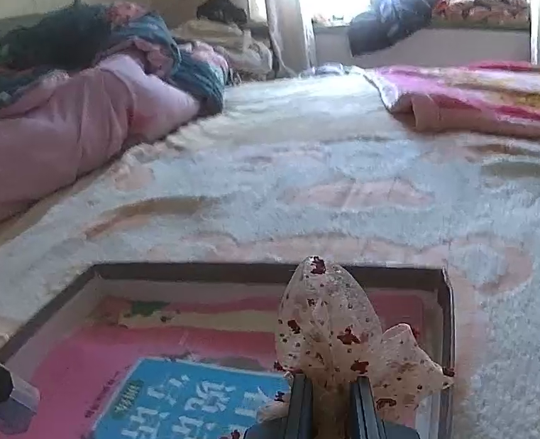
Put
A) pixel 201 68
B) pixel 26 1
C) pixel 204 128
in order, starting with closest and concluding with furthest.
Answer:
1. pixel 204 128
2. pixel 201 68
3. pixel 26 1

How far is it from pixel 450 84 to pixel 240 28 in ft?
5.59

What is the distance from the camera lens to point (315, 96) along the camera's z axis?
1.23 m

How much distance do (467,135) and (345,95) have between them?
0.60m

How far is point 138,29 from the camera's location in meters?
1.20

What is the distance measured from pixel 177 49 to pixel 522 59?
87.27 inches

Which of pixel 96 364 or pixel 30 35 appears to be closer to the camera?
pixel 96 364

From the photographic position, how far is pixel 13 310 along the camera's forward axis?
1.373 ft

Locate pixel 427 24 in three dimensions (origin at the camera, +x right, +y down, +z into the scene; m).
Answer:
(0.937, -1.264, 2.433)

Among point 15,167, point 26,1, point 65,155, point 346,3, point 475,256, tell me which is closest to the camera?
point 475,256

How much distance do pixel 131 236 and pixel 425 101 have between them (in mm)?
511

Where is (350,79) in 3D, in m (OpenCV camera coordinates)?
(0.283, -0.523, 1.536)

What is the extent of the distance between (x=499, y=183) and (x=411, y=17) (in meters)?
2.38

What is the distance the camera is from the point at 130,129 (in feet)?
3.04

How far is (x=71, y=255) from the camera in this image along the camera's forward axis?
0.52 meters

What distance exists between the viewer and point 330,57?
266.3 cm

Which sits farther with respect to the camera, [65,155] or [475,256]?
[65,155]

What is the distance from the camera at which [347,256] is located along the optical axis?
1.252 ft

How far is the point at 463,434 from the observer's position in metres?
0.19

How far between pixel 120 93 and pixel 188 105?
10.62 inches

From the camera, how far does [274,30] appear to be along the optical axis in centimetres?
247.0

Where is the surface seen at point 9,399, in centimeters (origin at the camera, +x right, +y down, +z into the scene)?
(-12.6, 7.7, 16.5)

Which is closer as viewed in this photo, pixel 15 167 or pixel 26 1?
pixel 15 167
